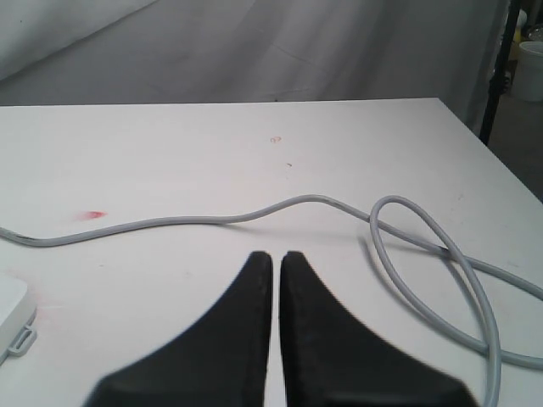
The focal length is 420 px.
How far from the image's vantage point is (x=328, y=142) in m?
0.55

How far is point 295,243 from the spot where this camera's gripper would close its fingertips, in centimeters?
27.3

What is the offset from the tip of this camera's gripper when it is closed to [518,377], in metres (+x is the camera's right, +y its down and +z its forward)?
(0.165, 0.095, 0.162)

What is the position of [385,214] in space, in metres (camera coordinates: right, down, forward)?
(0.118, 0.030, 0.428)

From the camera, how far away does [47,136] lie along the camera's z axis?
562 millimetres

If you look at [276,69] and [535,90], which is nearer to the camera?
[276,69]

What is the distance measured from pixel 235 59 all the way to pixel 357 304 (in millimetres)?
711

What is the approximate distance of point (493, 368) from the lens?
0.934 feet

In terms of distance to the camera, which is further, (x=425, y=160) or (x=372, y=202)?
(x=425, y=160)

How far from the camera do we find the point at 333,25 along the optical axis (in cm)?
90.6

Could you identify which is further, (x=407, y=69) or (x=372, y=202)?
(x=407, y=69)

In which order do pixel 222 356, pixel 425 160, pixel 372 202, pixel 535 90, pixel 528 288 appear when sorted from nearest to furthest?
pixel 222 356
pixel 528 288
pixel 372 202
pixel 425 160
pixel 535 90

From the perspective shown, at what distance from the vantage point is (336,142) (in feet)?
1.82

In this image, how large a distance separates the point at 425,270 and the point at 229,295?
1.023 ft

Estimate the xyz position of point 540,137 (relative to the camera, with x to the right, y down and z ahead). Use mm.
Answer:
(1354, -238, 2115)

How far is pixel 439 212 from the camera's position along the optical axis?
0.43 m

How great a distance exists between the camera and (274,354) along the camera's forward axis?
298 millimetres

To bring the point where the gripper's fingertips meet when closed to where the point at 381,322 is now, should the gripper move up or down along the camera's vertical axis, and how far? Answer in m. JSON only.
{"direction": "down", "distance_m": 0.070}

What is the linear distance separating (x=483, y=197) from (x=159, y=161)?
370 millimetres

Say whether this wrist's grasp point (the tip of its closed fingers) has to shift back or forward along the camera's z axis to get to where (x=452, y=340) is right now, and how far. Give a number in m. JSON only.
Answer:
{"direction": "forward", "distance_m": 0.186}

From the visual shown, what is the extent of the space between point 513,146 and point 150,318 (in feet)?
7.10

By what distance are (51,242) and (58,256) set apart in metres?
0.02

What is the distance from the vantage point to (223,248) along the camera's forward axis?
38.5cm

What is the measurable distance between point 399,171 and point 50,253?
1.235 feet

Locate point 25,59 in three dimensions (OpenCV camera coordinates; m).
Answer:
(-0.501, -0.257, 0.865)

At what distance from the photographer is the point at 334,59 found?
94.1cm

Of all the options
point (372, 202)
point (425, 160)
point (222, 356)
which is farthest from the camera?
point (425, 160)
